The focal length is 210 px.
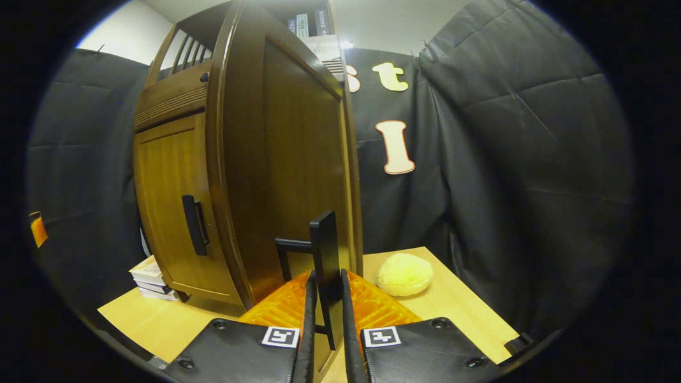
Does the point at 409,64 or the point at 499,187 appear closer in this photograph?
the point at 499,187

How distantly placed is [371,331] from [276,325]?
44 mm

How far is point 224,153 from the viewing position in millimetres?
97

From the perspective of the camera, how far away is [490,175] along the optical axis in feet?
2.250

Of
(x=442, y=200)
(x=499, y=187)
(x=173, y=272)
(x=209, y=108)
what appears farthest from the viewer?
(x=442, y=200)

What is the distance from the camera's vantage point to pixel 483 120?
64.0 cm

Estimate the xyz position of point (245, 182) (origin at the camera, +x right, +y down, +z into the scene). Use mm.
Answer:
(-57, -6, 114)

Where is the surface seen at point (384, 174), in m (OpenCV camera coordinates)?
(0.201, -0.084, 0.907)

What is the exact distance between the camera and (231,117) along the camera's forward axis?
0.098 m

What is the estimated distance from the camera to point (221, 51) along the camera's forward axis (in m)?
0.078

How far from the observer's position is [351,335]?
2.58 inches

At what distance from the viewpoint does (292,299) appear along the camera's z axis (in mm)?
98

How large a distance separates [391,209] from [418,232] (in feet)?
0.642

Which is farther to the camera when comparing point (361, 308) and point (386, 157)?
point (386, 157)

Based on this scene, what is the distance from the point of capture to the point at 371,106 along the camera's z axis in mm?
919

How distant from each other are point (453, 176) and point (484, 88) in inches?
18.58

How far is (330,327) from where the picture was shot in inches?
4.43

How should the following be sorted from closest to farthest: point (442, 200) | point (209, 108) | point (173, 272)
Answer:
1. point (209, 108)
2. point (173, 272)
3. point (442, 200)

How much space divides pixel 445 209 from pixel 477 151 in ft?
1.158

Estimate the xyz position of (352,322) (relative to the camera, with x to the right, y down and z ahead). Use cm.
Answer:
(0.7, 6.9, 7.7)

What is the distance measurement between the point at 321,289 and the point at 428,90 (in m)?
1.165

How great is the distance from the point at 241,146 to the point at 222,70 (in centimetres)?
5.6

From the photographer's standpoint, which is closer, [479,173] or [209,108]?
[209,108]
